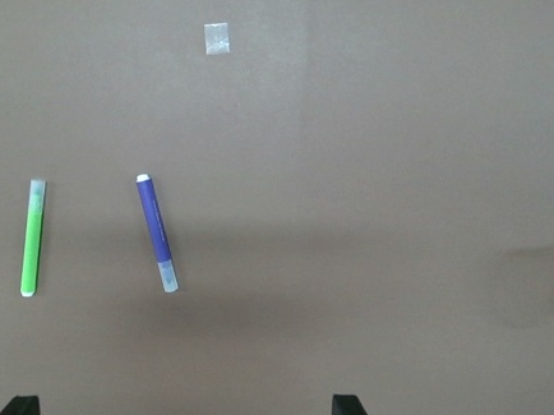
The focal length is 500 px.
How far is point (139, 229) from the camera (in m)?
0.547
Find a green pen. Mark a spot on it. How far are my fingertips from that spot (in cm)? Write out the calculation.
Where the fingertips would meet: at (187, 407), depth ~ 16.4 cm
Green pen: at (33, 236), depth ~ 54.5 cm
Ahead = object depth - fingertip depth = 54.5 - 16.4 = 38.1 cm
Right of the fingertips ~ -19.3 cm
Down from the fingertips ~ -4.4 cm
Total distance = sqrt(ahead**2 + right**2 + down**2) = sqrt(38.1**2 + (-19.3)**2 + (-4.4)**2) = 42.9 cm
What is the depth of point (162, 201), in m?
0.541
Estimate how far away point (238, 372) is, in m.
0.574
